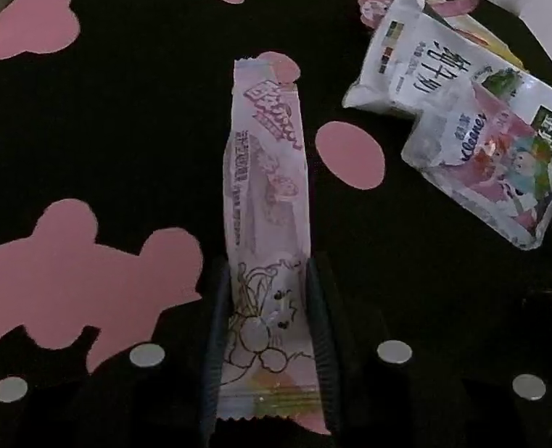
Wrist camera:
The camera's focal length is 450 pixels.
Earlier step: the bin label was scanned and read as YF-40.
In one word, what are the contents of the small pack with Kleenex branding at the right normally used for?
Wiping
From this vantage point, how far off is the black-and-pink cloth seen at <95, 106>? [centimeters] No need to be exact. Write numbers in words.
Nineteen centimetres.
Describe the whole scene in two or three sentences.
A long, narrow pale pink wrapper with a cartoon drawing lies in the middle of a black surface patterned with pink shapes. Several other printed packages are grouped at the upper right. Dark gripper fingers reach in from the bottom on either side of the long wrapper.
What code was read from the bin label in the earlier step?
The bin label was read as YF-40.
The long pink snack wrapper seen at <269, 202> and pixel <548, 129>: which one is nearer to the camera?
The long pink snack wrapper seen at <269, 202>.
Give me the difference in range between pixel <532, 49> and pixel <505, 239>, the first being farther. [centimeters] No need to be exact. Write numbers in words.
Twenty-one centimetres.
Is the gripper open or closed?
Partly open
How much distance separates the camera from pixel <18, 399>? [centimeters] No need to be exact. Write numbers in words.
Seven centimetres.
